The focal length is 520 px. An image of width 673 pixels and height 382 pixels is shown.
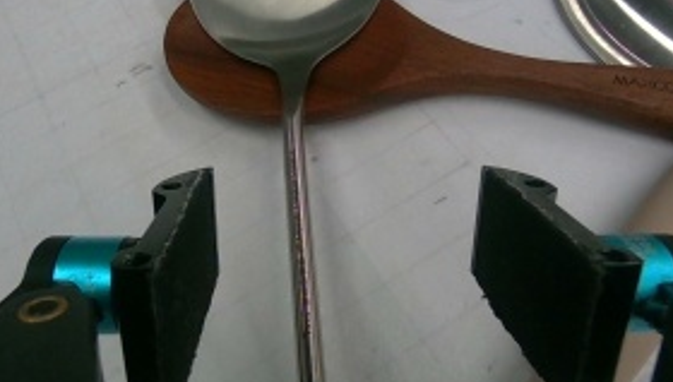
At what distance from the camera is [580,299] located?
7.3cm

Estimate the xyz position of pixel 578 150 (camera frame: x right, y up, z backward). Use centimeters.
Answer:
(8.0, 1.4, -18.0)

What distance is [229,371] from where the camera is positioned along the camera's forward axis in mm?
151

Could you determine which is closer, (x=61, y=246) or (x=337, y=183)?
(x=61, y=246)

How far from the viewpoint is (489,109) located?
18.9 cm

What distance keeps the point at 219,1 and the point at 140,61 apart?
0.045 meters

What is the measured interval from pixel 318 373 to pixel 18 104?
15.9cm

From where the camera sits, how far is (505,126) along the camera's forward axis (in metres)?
0.185

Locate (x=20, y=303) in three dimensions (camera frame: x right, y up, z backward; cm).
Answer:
(-4.1, -1.5, -6.4)

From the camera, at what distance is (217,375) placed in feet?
0.493

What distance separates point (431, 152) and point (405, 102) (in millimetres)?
23

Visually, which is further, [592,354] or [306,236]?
[306,236]

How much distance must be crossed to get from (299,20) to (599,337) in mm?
147

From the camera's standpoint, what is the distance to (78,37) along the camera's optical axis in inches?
8.45

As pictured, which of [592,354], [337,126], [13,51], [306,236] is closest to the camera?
[592,354]

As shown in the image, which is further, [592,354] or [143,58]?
[143,58]

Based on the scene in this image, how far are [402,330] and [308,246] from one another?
0.123 ft

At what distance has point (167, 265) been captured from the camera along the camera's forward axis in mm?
72

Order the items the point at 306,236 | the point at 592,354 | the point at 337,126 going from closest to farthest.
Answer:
the point at 592,354 < the point at 306,236 < the point at 337,126

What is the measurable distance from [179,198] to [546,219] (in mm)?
58

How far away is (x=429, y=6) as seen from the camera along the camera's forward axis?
21.3cm

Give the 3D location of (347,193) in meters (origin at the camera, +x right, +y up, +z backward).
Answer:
(0.003, -0.001, -0.176)

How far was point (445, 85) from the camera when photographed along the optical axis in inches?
7.11
